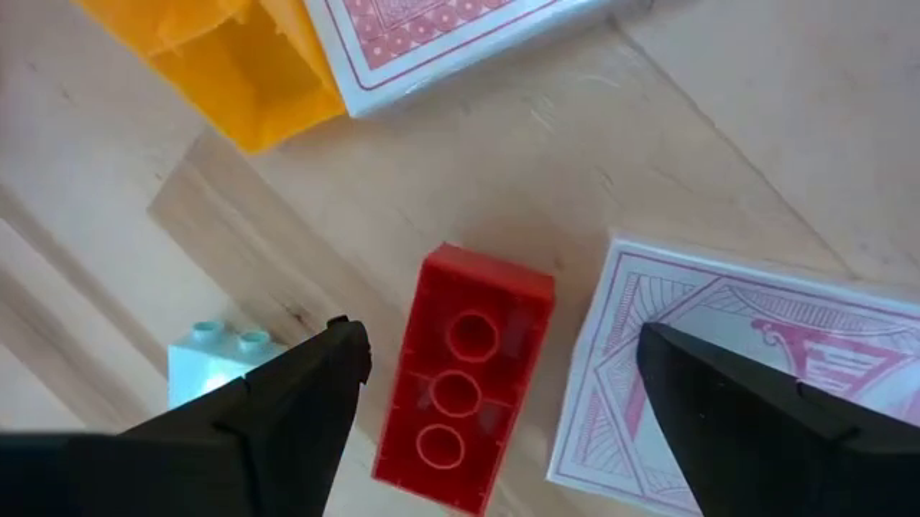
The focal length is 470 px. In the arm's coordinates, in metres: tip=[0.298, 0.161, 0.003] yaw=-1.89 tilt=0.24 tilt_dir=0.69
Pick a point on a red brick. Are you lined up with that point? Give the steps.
Red brick: at (463, 381)
Spot straight below the gripper: (505, 339)
Gap right in the picture ≈ -0.010 m
Gap up in the picture ≈ -0.012 m
Picture right, in the arm's axes = (cos(yaw), sin(yaw)) = (cos(-1.89), sin(-1.89)) = (-0.314, -0.949)
Picture up, in the arm's axes = (-sin(yaw), cos(yaw)) = (0.949, -0.314)
Move = gap right × picture right + gap up × picture up = -0.010 × (-0.314, -0.949) + (-0.012) × (0.949, -0.314) = (-0.008, 0.013) m
New position = tip + move = (0.298, 0.161) + (-0.008, 0.013) = (0.290, 0.174) m
Distance to move = √((-0.008)² + 0.013²) = 0.015 m
Lined up (within 0.02 m)? 0.015 < 0.02, so yes
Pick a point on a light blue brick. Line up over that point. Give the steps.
Light blue brick: at (216, 365)
Spot straight below the gripper: (505, 339)
Gap right in the picture ≈ -0.084 m
Gap up in the picture ≈ -0.018 m
Picture right, in the arm's axes = (cos(yaw), sin(yaw)) = (cos(-1.89), sin(-1.89)) = (-0.314, -0.949)
Picture up, in the arm's axes = (-sin(yaw), cos(yaw)) = (0.949, -0.314)
Move = gap right × picture right + gap up × picture up = -0.084 × (-0.314, -0.949) + (-0.018) × (0.949, -0.314) = (0.009, 0.085) m
New position = tip + move = (0.298, 0.161) + (0.009, 0.085) = (0.307, 0.246) m
Distance to move = √(0.009² + 0.085²) = 0.085 m
Lined up already (within 0.02 m)? 0.085 ≥ 0.02, so no
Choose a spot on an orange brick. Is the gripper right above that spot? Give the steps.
Orange brick: at (246, 58)
Spot straight below the gripper: (505, 339)
Gap right in the picture ≈ -0.068 m
Gap up in the picture ≈ 0.066 m
Picture right, in the arm's axes = (cos(yaw), sin(yaw)) = (cos(-1.89), sin(-1.89)) = (-0.314, -0.949)
Picture up, in the arm's axes = (-sin(yaw), cos(yaw)) = (0.949, -0.314)
Move = gap right × picture right + gap up × picture up = -0.068 × (-0.314, -0.949) + 0.066 × (0.949, -0.314) = (0.084, 0.044) m
New position = tip + move = (0.298, 0.161) + (0.084, 0.044) = (0.382, 0.205) m
Distance to move = √(0.084² + 0.044²) = 0.095 m
Lined up (within 0.02 m)? 0.095 ≥ 0.02, so no
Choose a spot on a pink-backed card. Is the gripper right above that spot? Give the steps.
Pink-backed card: at (798, 338)
Spot straight below the gripper: (505, 339)
Gap right in the picture ≈ 0.070 m
Gap up in the picture ≈ -0.001 m
Picture right, in the arm's axes = (cos(yaw), sin(yaw)) = (cos(-1.89), sin(-1.89)) = (-0.314, -0.949)
Picture up, in the arm's axes = (-sin(yaw), cos(yaw)) = (0.949, -0.314)
Move = gap right × picture right + gap up × picture up = 0.070 × (-0.314, -0.949) + (-0.001) × (0.949, -0.314) = (-0.023, -0.066) m
New position = tip + move = (0.298, 0.161) + (-0.023, -0.066) = (0.275, 0.095) m
Distance to move = √((-0.023)² + (-0.066)²) = 0.070 m
Lined up (within 0.02 m)? 0.070 ≥ 0.02, so no
